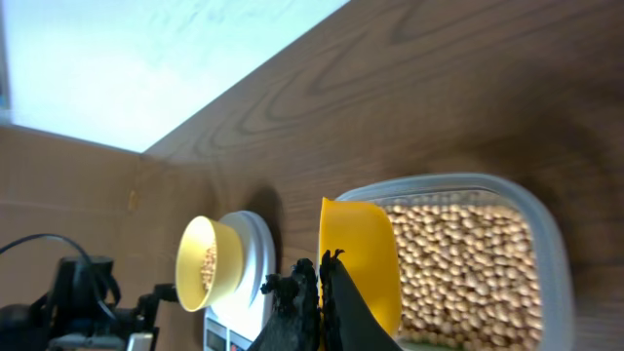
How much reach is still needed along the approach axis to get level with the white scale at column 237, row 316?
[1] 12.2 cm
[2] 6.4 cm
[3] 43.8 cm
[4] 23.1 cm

[4] 23.1 cm

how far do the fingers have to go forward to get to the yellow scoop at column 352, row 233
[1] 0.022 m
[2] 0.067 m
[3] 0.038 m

[1] 0.022 m

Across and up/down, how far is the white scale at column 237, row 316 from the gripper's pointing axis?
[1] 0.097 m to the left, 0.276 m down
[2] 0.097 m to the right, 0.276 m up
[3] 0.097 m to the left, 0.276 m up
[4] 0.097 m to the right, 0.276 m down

[1] 0.097 m to the left, 0.276 m down

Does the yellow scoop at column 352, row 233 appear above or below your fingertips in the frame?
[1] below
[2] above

[2] above

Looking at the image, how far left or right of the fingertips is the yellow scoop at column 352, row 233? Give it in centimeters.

1.5 cm to the right

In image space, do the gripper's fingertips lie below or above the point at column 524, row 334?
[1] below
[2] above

[2] above

